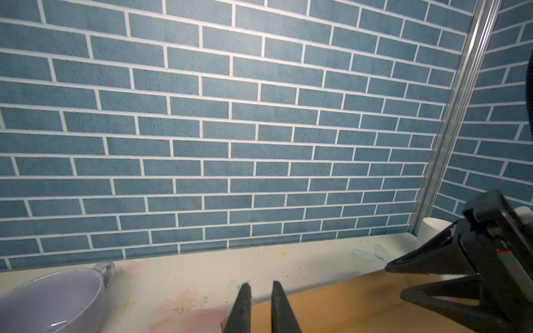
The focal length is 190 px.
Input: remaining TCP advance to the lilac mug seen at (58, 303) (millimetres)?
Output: 111
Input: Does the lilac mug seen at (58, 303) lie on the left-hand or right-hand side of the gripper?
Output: left
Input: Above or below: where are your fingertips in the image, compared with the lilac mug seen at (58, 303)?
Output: above
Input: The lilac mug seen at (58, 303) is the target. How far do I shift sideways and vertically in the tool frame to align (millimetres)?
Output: left by 309, then down by 199
